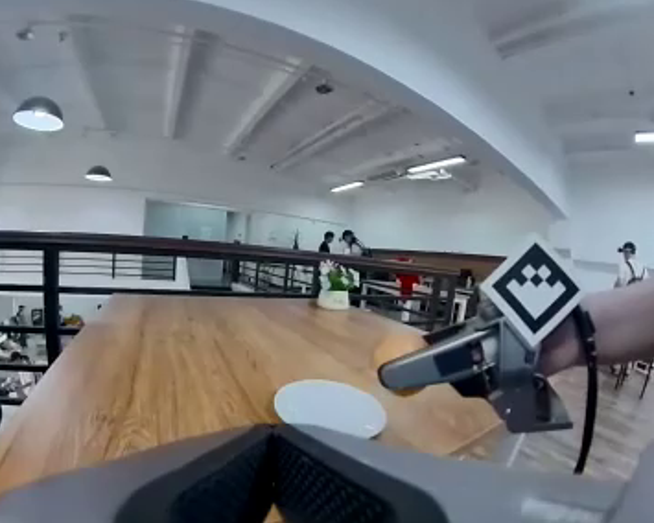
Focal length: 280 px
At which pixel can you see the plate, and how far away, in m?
330,407, 0.36 m
